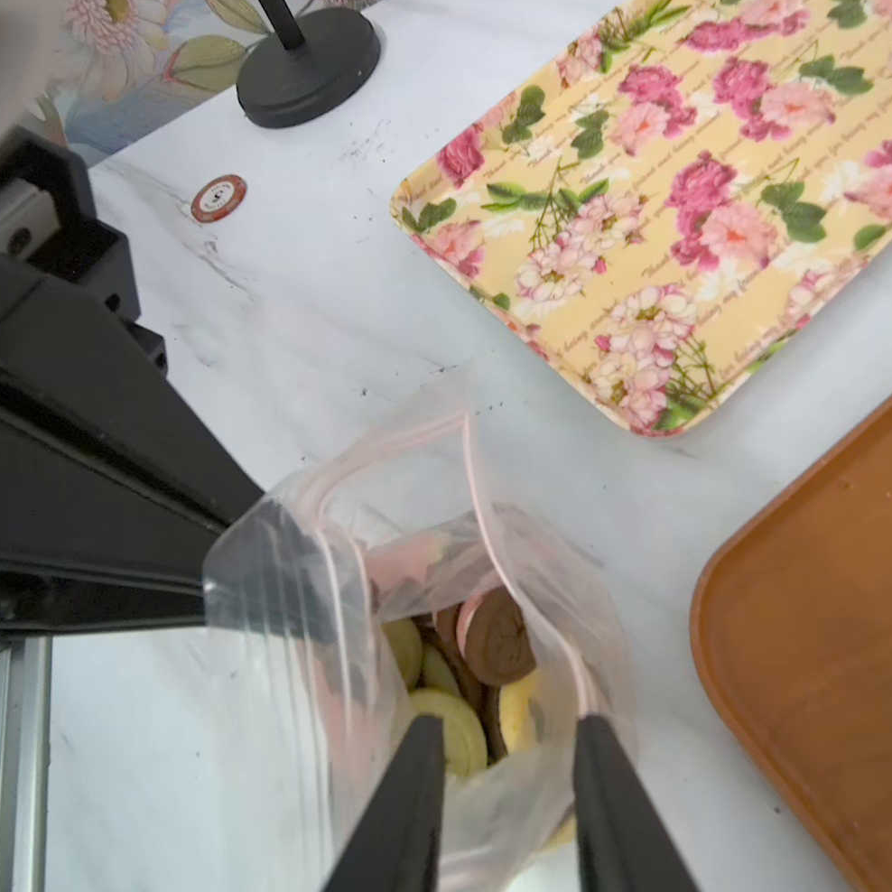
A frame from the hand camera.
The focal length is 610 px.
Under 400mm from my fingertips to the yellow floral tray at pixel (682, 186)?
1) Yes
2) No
1)
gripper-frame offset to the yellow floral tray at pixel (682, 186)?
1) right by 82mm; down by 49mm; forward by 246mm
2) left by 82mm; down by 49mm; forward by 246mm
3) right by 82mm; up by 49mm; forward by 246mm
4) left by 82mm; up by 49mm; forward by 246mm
3)
